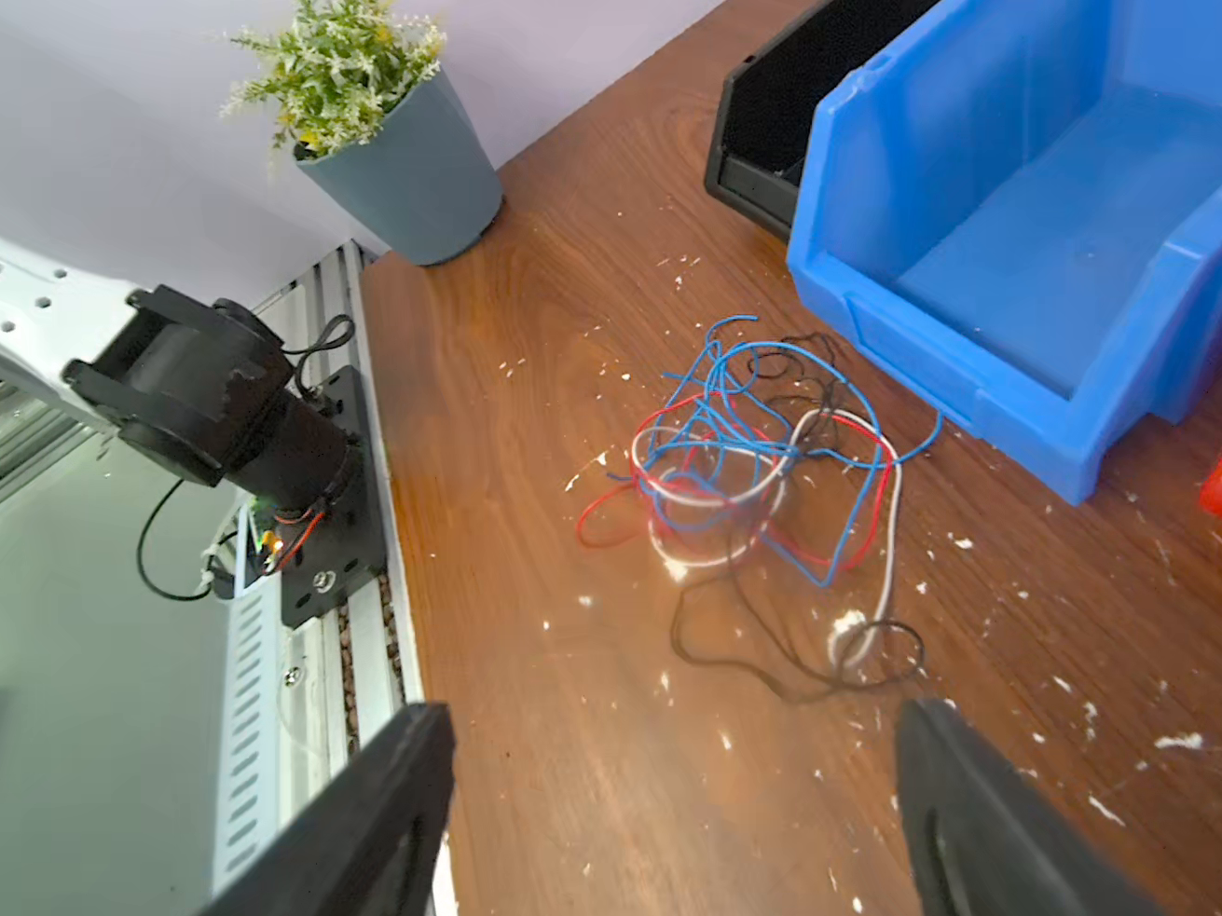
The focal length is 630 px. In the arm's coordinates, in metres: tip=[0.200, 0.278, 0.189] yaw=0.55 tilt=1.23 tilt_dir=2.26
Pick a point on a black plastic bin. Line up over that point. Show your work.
Black plastic bin: at (782, 81)
Spot straight below the gripper: (837, 880)
Gap right in the picture ≈ 0.051 m, ignoring height (the point only appears left of the landing spot because of the viewpoint)
Gap up in the picture ≈ 0.380 m
Picture right, in the arm's axes = (cos(yaw), sin(yaw)) = (cos(0.55), sin(0.55)) = (0.853, 0.523)
Picture up, in the arm's axes = (-sin(yaw), cos(yaw)) = (-0.523, 0.853)
Move = gap right × picture right + gap up × picture up = 0.051 × (0.853, 0.523) + 0.380 × (-0.523, 0.853) = (-0.155, 0.351) m
New position = tip + move = (0.200, 0.278) + (-0.155, 0.351) = (0.045, 0.629) m
Distance to move = √((-0.155)² + 0.351²) = 0.384 m
Lined up before moving (within 0.02 m)? 0.384 ≥ 0.02, so no
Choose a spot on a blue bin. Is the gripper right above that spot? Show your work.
Blue bin: at (1105, 147)
Spot straight below the gripper: (837, 880)
Gap right in the picture ≈ 0.206 m
Gap up in the picture ≈ 0.295 m
Picture right, in the arm's axes = (cos(yaw), sin(yaw)) = (cos(0.55), sin(0.55)) = (0.853, 0.523)
Picture up, in the arm's axes = (-sin(yaw), cos(yaw)) = (-0.523, 0.853)
Move = gap right × picture right + gap up × picture up = 0.206 × (0.853, 0.523) + 0.295 × (-0.523, 0.853) = (0.021, 0.359) m
New position = tip + move = (0.200, 0.278) + (0.021, 0.359) = (0.221, 0.637) m
Distance to move = √(0.021² + 0.359²) = 0.360 m
Lined up (within 0.02 m)? 0.360 ≥ 0.02, so no
